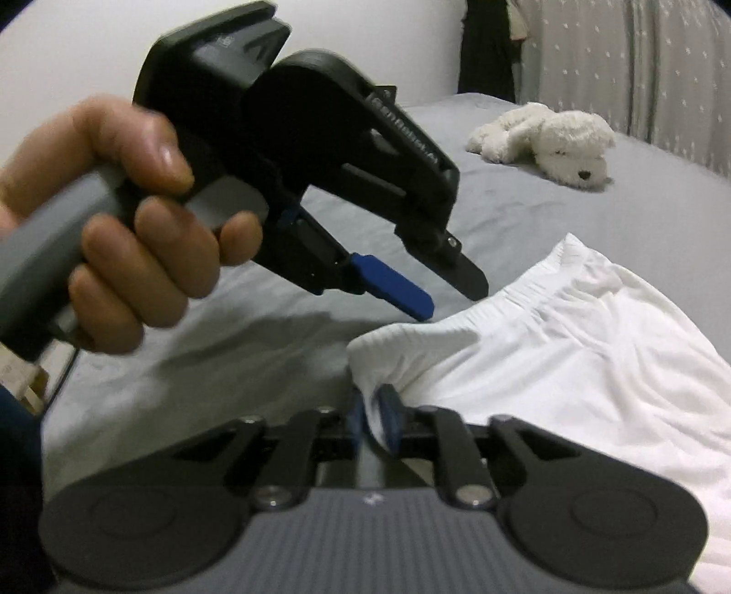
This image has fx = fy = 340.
The camera sees point 320,197 at a depth of 0.399 metres.
Seen from the camera, point 633,313 lies at a depth of 0.196 metres.
The Euclidean distance from point 267,186 to point 627,448 measures 0.206 metres.
Of point 570,133 and point 267,186, the more distant from the viewpoint is point 570,133.
The z-distance from the camera to point 576,342 is 0.174 metres.
The Euclidean distance from point 576,342 to point 474,410 measures 0.083 metres.
In camera coordinates, point 627,448 has a depth of 0.125 metres.
The distance between the lens and point 474,410 is 0.149 metres.
